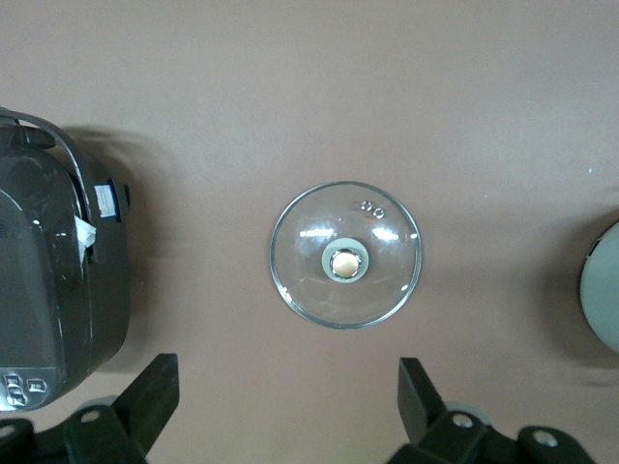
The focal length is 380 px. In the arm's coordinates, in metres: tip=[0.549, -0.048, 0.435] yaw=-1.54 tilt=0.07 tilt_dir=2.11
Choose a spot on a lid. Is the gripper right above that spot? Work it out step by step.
Lid: at (309, 228)
Going straight down, the gripper lands at: (323, 240)
Error right in the picture ≈ -0.020 m
Error up in the picture ≈ 0.021 m
Picture right, in the arm's axes = (cos(yaw), sin(yaw)) = (cos(-1.54), sin(-1.54)) = (0.031, -1.000)
Picture up, in the arm's axes = (-sin(yaw), cos(yaw)) = (1.000, 0.031)
Move = error right * picture right + error up * picture up = -0.020 * (0.031, -1.000) + 0.021 * (1.000, 0.031) = (0.020, 0.021) m
Goal = tip + move = (0.549, -0.048) + (0.020, 0.021) = (0.569, -0.027) m
Length of the move = sqrt(0.020^2 + 0.021^2) = 0.029 m
Lined up (within 0.02 m)? 0.029 >= 0.02, so no
